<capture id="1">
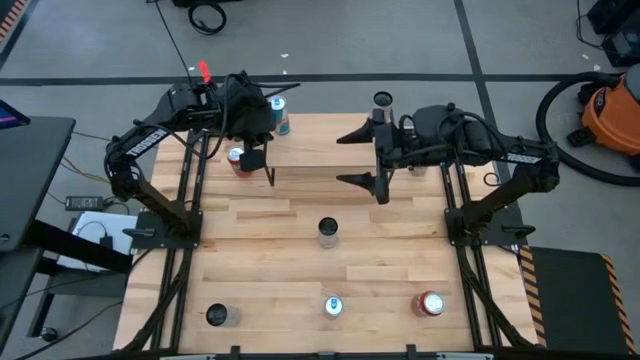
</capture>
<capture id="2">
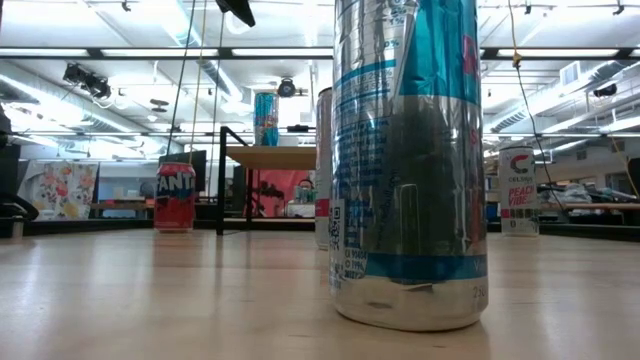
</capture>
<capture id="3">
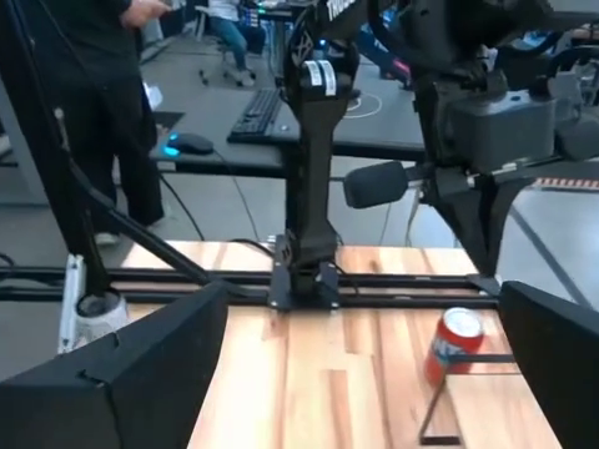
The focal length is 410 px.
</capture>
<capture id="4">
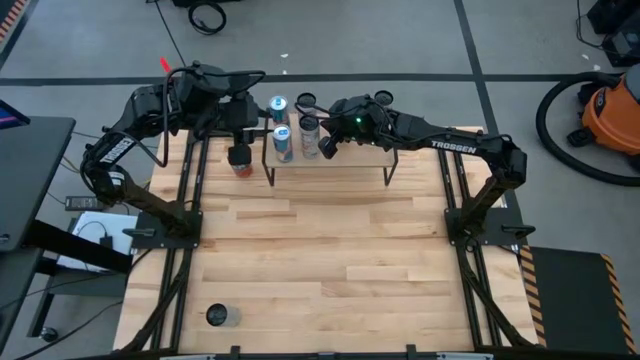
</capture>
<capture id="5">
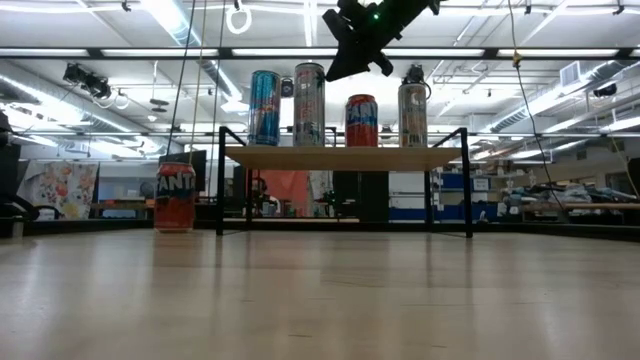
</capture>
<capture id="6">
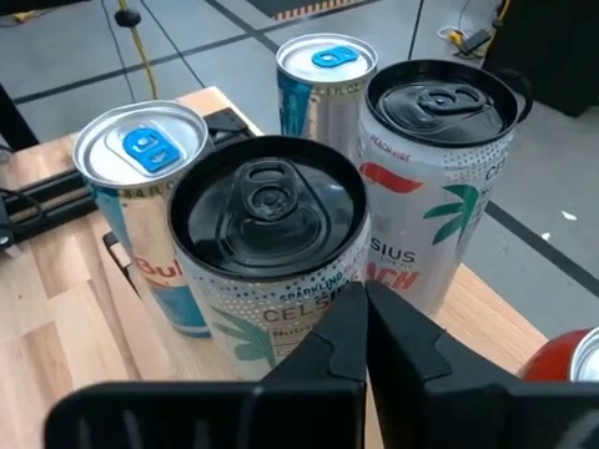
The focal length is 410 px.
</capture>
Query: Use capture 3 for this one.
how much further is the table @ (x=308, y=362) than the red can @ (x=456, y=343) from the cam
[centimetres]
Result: 10.1 centimetres
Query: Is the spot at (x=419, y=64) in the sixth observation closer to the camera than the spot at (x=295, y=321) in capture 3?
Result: Yes
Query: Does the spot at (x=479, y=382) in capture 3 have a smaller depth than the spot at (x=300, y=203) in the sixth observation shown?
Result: No
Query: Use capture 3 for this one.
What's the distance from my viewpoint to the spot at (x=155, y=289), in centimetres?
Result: 75.8 centimetres
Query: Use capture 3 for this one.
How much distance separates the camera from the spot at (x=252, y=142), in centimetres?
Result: 113.5 centimetres
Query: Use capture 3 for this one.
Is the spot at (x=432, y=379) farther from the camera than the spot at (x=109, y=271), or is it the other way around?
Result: The spot at (x=109, y=271)
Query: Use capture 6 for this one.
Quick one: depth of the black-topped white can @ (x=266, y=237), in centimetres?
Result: 10.5 centimetres
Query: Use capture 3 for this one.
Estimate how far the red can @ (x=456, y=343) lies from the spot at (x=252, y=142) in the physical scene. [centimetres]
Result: 78.9 centimetres
